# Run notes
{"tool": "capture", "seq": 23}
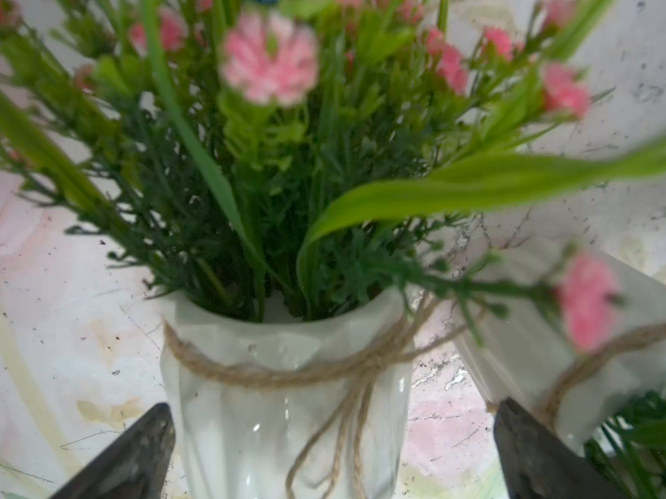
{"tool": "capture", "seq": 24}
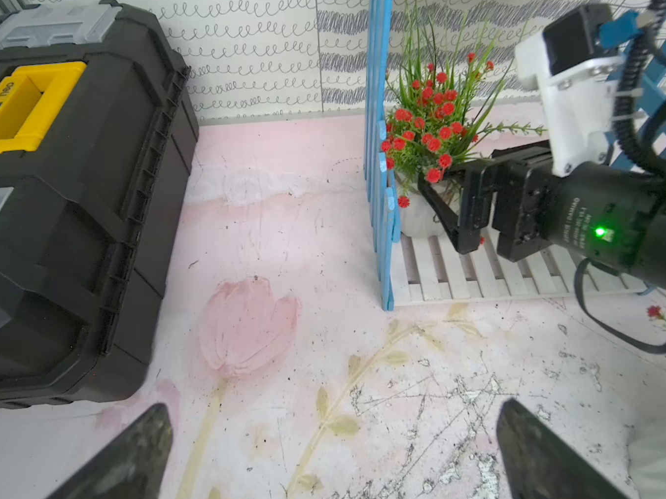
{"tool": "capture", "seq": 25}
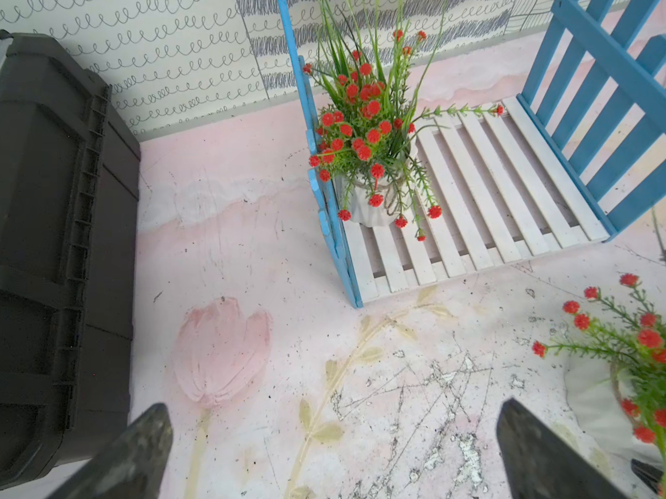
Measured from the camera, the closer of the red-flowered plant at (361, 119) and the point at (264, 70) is the red-flowered plant at (361, 119).
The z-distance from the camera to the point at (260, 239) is 41.5 cm.
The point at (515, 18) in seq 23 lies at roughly 12.7 cm from the camera.
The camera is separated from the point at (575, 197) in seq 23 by 16.0 cm.
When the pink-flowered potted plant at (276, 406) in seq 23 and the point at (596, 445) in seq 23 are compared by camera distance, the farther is the point at (596, 445) in seq 23.
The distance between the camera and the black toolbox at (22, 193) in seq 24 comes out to 22.9 cm.
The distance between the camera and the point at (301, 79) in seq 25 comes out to 24.0 cm.
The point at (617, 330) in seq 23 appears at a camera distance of 11.6 cm.
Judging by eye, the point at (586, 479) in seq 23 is 6.8 cm from the camera.
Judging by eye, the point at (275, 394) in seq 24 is 32.7 cm from the camera.
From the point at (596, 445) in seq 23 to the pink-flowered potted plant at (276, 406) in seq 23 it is 11.0 cm.
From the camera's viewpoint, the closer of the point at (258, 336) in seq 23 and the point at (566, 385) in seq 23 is the point at (258, 336) in seq 23.
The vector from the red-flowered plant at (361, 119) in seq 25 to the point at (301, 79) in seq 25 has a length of 5.2 cm.
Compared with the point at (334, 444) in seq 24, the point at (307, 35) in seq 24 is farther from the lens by 17.4 cm.
